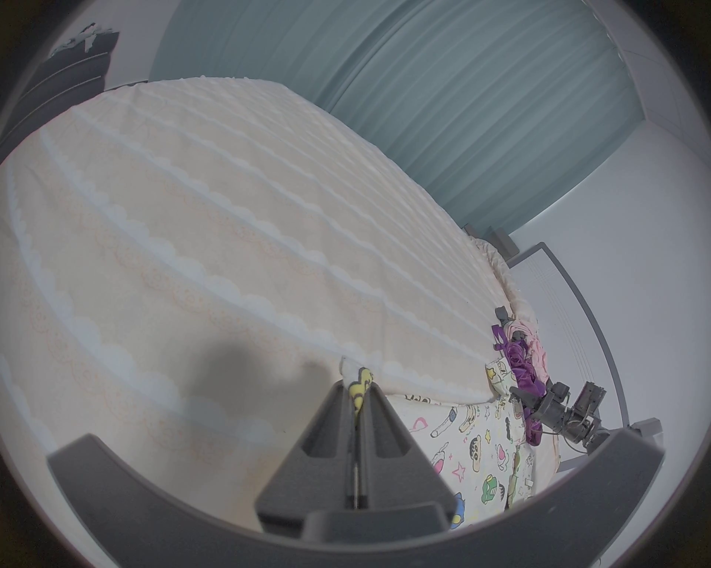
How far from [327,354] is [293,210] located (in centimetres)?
16.5

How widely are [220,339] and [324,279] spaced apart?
0.350 ft

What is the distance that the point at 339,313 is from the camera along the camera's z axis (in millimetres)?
175

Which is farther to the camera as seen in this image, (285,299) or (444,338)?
(444,338)

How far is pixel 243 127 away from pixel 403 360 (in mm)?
432

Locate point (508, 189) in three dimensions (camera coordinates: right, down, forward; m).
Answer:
(1.192, -0.734, 1.148)

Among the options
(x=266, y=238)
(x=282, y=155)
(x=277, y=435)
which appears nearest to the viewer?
(x=277, y=435)

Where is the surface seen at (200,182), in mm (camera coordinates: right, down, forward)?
(-156, -103, 148)

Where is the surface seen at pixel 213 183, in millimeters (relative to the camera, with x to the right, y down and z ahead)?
(-145, -103, 157)

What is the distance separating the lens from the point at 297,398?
4.49 inches

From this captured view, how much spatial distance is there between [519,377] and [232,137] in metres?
0.821

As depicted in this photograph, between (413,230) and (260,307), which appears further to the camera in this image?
(413,230)

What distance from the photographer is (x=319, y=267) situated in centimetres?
19.0

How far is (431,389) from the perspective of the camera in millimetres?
199

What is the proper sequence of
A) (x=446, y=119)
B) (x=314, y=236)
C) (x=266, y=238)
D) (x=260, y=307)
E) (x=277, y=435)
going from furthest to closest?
(x=446, y=119) > (x=314, y=236) > (x=266, y=238) > (x=260, y=307) > (x=277, y=435)

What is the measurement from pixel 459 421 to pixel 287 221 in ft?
0.955

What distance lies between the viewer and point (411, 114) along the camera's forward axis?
89.1 cm

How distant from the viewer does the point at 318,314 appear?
16.1 cm

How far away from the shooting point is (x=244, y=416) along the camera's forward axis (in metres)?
0.089

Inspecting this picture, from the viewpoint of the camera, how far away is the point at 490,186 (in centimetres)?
113.7

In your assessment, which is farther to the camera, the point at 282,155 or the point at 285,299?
the point at 282,155

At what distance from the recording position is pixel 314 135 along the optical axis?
41.2 centimetres

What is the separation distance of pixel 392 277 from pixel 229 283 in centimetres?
20.3
